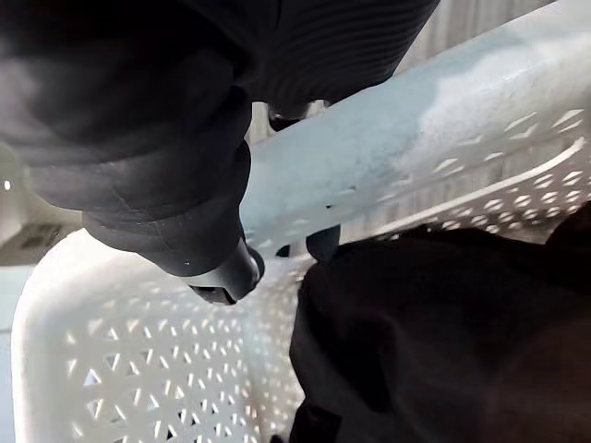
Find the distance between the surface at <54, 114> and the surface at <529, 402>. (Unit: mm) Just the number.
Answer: 150
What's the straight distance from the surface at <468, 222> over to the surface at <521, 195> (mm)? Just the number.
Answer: 30
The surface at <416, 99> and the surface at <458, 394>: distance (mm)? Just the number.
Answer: 108
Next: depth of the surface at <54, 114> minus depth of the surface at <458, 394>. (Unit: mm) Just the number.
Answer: -70
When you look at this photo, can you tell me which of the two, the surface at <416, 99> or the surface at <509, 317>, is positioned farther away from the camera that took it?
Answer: surface at <509, 317>
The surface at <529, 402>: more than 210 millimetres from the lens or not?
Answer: no
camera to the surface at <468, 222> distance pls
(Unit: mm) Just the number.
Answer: 174
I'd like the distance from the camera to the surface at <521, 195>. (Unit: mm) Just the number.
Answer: 156
